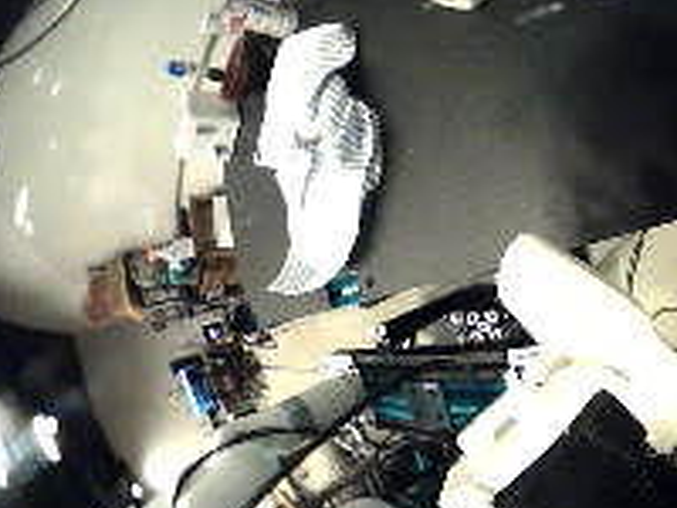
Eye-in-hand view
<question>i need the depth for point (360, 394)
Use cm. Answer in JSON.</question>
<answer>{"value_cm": 51.1}</answer>
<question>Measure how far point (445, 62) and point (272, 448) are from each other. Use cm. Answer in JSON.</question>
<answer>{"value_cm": 59.9}</answer>
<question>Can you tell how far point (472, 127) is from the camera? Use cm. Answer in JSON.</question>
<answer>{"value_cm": 20.9}</answer>
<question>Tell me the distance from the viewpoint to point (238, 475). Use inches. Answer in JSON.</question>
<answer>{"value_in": 11.7}</answer>
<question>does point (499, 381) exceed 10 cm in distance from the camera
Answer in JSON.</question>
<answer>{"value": true}</answer>
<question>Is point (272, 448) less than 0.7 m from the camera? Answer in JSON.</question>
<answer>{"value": true}</answer>
